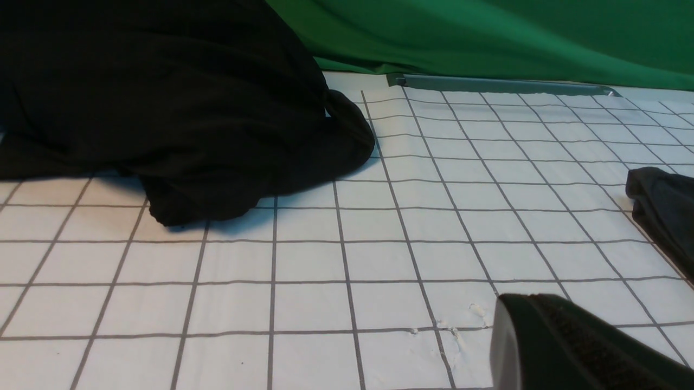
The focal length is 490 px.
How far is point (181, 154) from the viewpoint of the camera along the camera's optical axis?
309 millimetres

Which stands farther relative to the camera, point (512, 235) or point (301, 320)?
point (512, 235)

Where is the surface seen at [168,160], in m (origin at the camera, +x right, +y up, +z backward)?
(-0.114, 0.026, -0.311)

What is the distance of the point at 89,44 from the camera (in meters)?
0.334

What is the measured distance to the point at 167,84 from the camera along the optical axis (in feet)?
1.069

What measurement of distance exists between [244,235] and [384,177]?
0.138 m

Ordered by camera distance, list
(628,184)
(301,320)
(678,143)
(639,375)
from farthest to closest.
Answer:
(678,143) > (628,184) > (301,320) > (639,375)

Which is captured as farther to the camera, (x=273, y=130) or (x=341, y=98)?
(x=341, y=98)

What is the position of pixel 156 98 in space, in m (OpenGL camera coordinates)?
(-0.126, 0.067, -0.322)

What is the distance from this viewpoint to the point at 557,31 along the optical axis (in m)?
0.610

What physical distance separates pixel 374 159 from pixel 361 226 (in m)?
0.100

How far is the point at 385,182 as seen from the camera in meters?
0.415

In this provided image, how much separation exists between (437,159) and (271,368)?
0.868 feet

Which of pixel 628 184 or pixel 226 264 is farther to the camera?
pixel 628 184

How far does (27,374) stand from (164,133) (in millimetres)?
151

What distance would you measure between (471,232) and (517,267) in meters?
0.044

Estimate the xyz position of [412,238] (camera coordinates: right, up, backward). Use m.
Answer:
(0.046, -0.027, -0.356)

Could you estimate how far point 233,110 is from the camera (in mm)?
328

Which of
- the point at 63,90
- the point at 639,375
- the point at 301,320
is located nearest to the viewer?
the point at 639,375

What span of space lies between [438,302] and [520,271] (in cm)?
7.1

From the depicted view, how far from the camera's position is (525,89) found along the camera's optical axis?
2.024ft

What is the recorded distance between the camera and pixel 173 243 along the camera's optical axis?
32.7 cm

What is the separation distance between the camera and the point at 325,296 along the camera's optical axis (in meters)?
0.302
